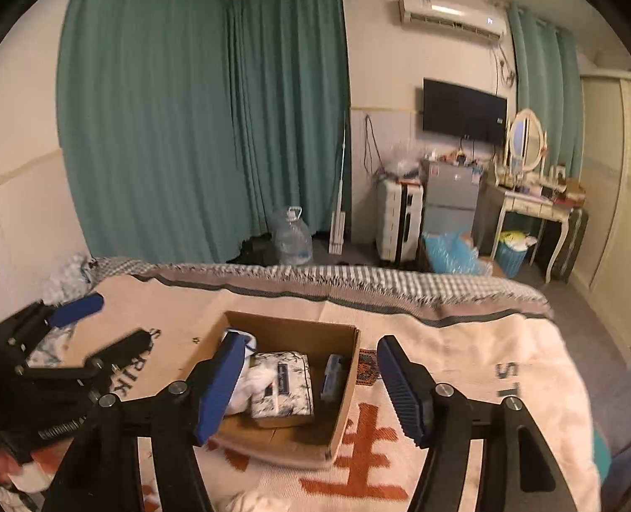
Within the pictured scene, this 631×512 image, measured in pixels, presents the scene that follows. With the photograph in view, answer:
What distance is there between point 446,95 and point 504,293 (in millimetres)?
1683

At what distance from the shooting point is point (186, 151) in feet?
4.294

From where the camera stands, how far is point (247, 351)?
0.330m

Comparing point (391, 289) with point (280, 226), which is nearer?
point (391, 289)

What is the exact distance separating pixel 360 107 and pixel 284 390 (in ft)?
6.467

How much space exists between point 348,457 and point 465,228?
1738 millimetres

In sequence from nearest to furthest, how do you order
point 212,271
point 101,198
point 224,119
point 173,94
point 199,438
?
1. point 199,438
2. point 212,271
3. point 101,198
4. point 173,94
5. point 224,119

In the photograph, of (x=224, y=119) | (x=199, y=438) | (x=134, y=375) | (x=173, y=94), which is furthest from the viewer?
(x=224, y=119)

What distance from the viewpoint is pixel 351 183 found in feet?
6.626

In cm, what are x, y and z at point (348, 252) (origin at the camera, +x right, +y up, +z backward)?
(26.6, 2.8, -208.3)

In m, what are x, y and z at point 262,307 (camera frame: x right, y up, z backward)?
(-0.112, -0.108, -0.529)

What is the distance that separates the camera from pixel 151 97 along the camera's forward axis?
3.078 feet

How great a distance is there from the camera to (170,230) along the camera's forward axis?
1.259 meters

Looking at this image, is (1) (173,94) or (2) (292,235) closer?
(1) (173,94)

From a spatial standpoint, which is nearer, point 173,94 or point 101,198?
point 101,198

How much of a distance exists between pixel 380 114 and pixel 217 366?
2046 mm

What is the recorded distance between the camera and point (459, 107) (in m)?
1.469

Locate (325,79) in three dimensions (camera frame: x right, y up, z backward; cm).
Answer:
(8.1, 137.6, -166.4)

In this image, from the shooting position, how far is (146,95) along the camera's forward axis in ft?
2.961

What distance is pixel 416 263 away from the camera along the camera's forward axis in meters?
1.747

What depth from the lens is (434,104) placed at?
1.516 meters

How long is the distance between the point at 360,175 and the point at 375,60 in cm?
97.4

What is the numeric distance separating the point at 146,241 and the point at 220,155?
91.5 centimetres
